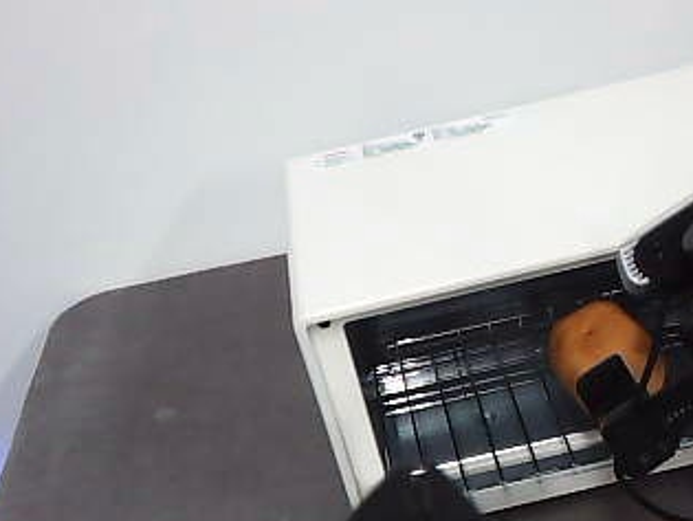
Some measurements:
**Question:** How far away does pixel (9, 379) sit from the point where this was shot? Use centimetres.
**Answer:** 110.7

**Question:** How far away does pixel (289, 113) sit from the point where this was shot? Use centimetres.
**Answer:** 95.3

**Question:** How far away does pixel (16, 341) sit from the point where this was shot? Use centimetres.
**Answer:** 108.0

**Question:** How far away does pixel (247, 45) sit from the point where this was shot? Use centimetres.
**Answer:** 91.3

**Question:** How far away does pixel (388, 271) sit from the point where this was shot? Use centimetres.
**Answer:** 59.3

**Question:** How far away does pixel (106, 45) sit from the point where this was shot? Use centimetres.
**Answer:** 90.9

